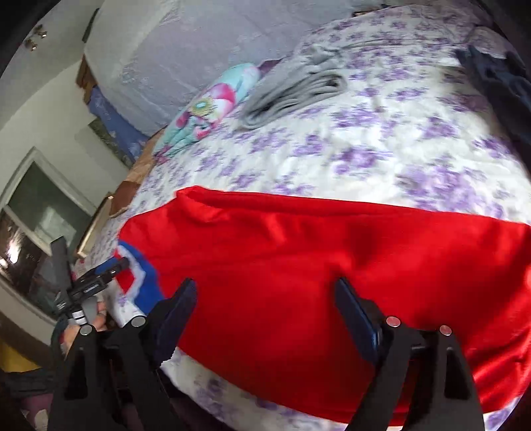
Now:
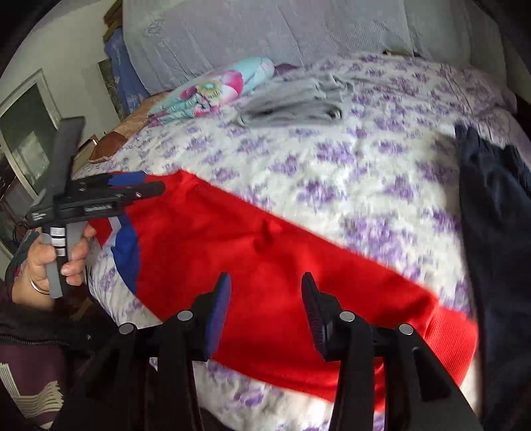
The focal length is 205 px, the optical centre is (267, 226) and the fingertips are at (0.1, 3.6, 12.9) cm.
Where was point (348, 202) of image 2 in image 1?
[395, 158]
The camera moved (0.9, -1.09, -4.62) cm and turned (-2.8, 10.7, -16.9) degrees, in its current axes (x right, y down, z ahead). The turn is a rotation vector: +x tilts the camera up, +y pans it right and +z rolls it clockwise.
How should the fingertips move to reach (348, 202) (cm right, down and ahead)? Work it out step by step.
In image 1: (395, 158)
Lens distortion: too large to triangulate
Estimated depth ≈ 21.6 cm
Right of the camera ≈ 9.1 cm
Down from the camera ≈ -2.6 cm
From the fingertips = (right, down, depth) - fingertips = (9.1, -2.6, 21.6) - (0.1, 3.6, 12.9) = (9.0, -6.2, 8.7) cm
If I closed now, would that point be between the fingertips? no
